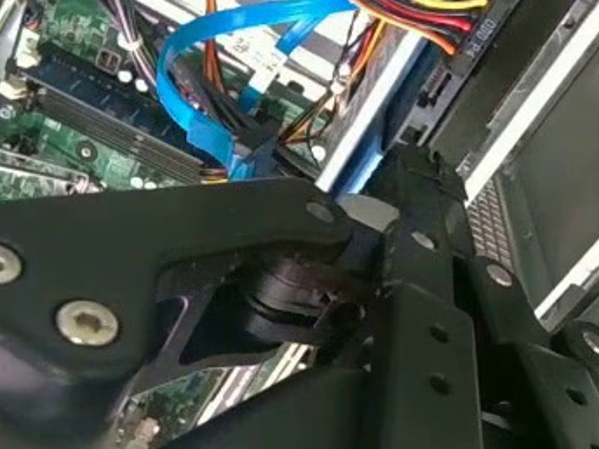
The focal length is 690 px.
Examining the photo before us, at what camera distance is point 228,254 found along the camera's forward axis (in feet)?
0.318

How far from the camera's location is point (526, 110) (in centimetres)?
19.2

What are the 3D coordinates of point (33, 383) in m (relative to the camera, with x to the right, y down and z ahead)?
(-0.025, 0.015, 0.067)

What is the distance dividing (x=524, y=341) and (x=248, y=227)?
0.157 feet

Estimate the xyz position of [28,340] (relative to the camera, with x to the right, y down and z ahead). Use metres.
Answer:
(-0.025, 0.011, 0.068)

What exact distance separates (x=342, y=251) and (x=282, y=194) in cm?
1.4

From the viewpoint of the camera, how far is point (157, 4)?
34.4 cm

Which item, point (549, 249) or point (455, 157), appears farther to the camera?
point (549, 249)

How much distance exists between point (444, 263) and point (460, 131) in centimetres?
9.3

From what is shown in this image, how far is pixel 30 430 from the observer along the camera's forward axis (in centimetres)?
7.0

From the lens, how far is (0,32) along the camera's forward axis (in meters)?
0.358

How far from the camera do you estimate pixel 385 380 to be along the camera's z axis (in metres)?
0.078

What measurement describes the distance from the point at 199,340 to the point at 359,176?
4.58 inches

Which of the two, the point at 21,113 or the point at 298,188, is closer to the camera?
the point at 298,188

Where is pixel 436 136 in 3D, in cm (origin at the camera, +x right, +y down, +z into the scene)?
(4.1, -2.6, 20.2)

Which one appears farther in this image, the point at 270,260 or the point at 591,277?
the point at 591,277

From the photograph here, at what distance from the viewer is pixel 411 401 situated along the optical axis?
7.5 centimetres

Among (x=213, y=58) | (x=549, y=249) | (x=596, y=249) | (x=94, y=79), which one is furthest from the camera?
(x=94, y=79)

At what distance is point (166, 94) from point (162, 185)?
0.639 ft

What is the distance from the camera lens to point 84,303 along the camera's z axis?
7.4cm

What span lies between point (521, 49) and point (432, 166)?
5.9 centimetres

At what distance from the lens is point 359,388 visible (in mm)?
84

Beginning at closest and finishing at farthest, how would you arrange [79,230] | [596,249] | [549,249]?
1. [79,230]
2. [596,249]
3. [549,249]
